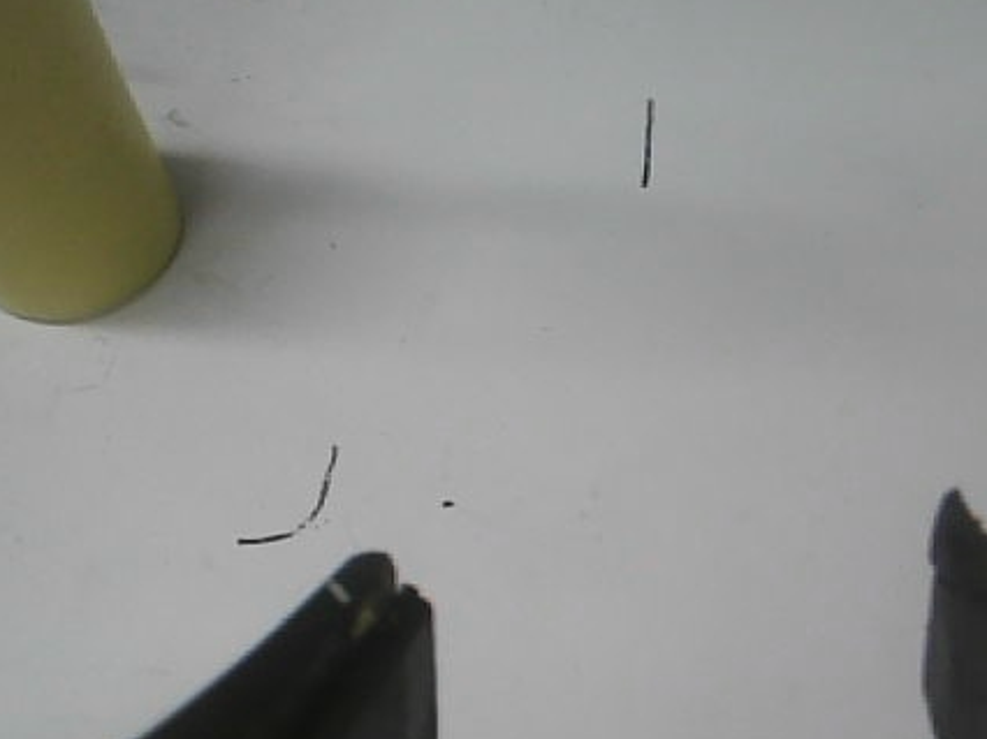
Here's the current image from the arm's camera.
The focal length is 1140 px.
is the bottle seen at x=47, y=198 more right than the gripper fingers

no

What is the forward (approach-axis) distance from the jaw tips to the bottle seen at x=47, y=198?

~187 millimeters

